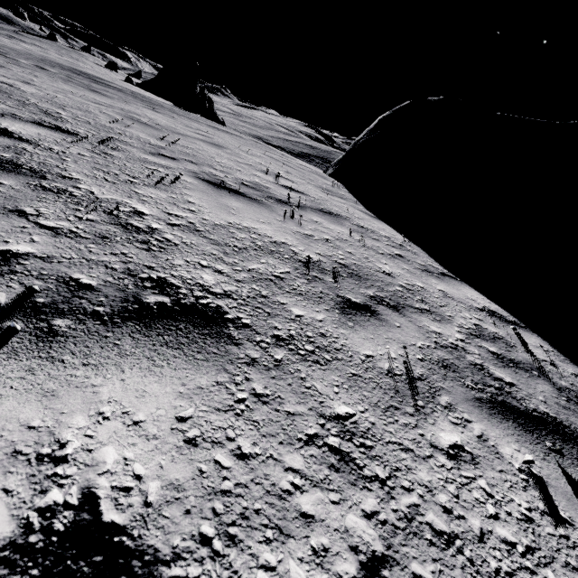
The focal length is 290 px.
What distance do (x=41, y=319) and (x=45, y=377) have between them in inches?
12.4

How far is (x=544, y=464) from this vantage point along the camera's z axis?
1.50m

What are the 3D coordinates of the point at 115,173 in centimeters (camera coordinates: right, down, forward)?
(-180, -119, 299)

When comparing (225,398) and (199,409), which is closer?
(199,409)

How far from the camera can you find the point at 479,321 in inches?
120

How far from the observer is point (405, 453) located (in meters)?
1.23

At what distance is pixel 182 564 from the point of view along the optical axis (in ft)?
2.28

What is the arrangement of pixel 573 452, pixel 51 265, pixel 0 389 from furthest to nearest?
pixel 573 452, pixel 51 265, pixel 0 389

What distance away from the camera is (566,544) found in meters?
1.13

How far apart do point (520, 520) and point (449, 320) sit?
1825 mm

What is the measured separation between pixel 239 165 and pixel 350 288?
15.0 ft

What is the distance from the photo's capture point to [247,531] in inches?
31.4

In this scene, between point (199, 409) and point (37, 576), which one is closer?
point (37, 576)

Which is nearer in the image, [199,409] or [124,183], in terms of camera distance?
[199,409]

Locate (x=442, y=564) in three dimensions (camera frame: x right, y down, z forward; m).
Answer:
(0.48, 0.86, 0.91)

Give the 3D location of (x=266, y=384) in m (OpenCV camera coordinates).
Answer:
(-0.10, 0.43, 1.29)

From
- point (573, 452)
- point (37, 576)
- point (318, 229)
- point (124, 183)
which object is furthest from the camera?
point (318, 229)

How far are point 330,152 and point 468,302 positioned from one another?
85833 mm

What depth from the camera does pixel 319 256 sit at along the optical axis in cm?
295

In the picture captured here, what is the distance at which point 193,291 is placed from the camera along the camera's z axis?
66.0 inches

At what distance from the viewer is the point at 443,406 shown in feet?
5.29

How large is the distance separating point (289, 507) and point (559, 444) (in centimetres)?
181

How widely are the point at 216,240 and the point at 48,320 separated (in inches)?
53.7
